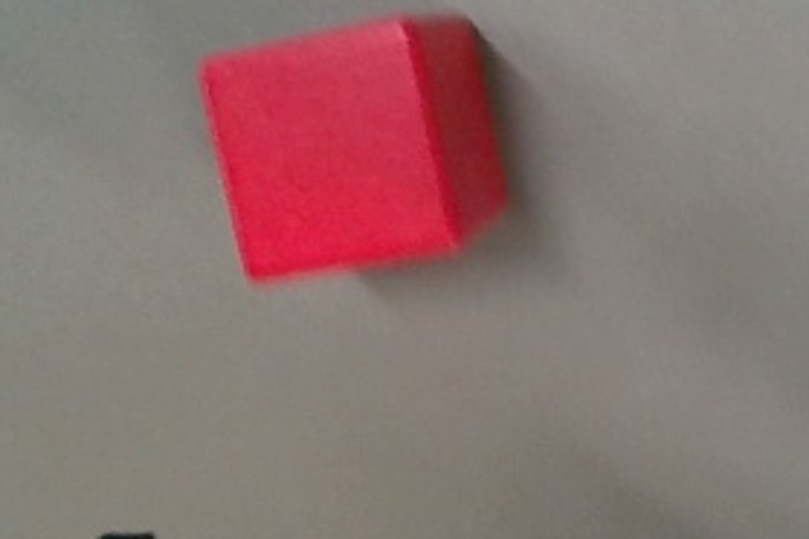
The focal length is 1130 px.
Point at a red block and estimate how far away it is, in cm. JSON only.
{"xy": [352, 134], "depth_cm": 23.6}
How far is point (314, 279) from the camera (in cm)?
29.7
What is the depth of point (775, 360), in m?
0.28
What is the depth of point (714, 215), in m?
0.28
